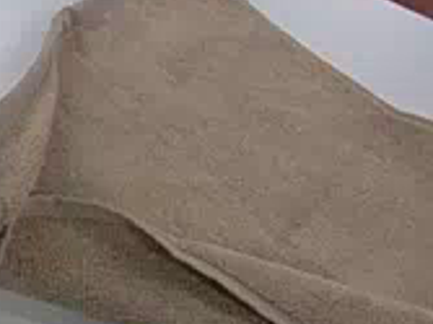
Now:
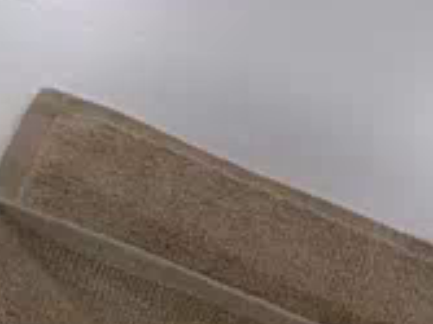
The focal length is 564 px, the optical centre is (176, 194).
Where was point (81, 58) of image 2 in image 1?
out of view
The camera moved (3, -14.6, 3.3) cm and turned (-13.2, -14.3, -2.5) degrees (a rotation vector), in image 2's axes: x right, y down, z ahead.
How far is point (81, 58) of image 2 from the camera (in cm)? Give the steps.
Same point in image 1: out of view, so can't triangulate
Estimated depth ~ 29.9 cm
